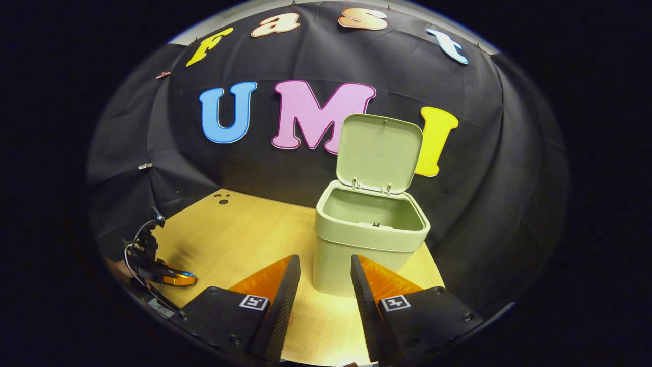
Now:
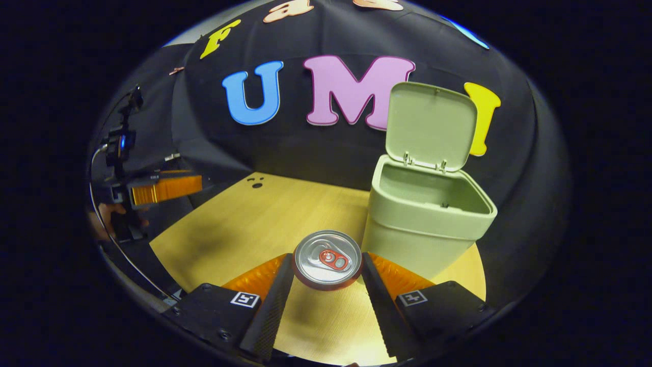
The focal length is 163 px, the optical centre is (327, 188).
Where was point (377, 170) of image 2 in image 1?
[325, 194]
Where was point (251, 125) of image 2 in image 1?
[221, 143]
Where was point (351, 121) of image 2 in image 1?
[311, 146]
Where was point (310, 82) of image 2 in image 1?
[278, 106]
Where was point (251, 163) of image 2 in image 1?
[219, 180]
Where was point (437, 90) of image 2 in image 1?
[386, 120]
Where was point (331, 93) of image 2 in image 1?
[295, 118]
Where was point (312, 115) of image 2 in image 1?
[277, 138]
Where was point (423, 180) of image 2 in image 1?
[370, 201]
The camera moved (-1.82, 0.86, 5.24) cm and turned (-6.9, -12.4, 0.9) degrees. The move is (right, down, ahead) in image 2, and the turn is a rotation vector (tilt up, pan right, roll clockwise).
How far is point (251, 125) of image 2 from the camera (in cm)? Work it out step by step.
Same point in image 1: (221, 143)
Lens distortion: too large to triangulate
Depth by eye ≈ 58.9 cm
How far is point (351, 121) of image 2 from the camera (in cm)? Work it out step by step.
Same point in image 1: (311, 146)
Lens distortion: too large to triangulate
Depth by eye ≈ 48.4 cm
